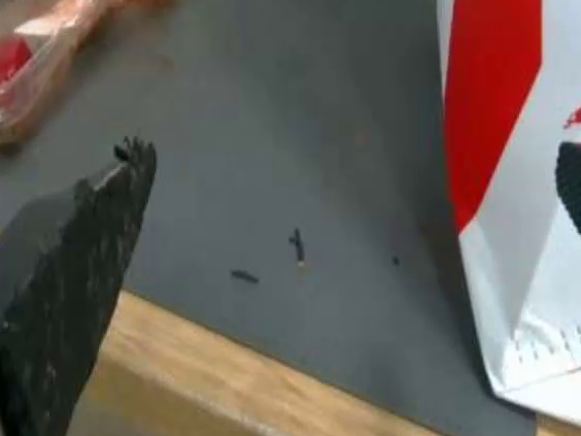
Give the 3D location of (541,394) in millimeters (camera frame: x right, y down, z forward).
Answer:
(88, 46, 174)

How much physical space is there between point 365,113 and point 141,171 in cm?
19.2

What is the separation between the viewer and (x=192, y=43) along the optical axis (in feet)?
1.041

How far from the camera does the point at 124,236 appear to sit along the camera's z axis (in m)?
0.113

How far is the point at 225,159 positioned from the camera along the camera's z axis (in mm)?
247

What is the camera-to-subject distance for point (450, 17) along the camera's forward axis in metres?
0.201

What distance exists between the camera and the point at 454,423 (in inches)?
6.80

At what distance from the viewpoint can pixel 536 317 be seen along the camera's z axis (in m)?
0.168

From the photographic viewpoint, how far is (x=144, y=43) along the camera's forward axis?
1.010 feet

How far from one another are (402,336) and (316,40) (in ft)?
0.665

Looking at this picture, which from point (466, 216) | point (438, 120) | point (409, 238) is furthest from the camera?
point (438, 120)

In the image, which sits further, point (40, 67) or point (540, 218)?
point (40, 67)

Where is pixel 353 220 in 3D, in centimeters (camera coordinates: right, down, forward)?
(3.0, 0.0, 23.1)

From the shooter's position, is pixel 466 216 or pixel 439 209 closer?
pixel 466 216

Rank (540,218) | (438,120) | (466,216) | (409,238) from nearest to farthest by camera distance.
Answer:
(540,218) < (466,216) < (409,238) < (438,120)

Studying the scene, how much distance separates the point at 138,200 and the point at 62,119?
0.154 metres

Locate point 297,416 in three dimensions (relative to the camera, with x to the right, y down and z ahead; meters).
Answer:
(0.003, 0.049, 0.170)

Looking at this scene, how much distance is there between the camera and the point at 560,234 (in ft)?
0.508

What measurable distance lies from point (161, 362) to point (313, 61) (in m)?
0.197

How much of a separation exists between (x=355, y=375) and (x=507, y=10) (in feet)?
0.352

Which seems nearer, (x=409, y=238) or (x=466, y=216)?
(x=466, y=216)

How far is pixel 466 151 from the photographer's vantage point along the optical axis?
19.0 cm
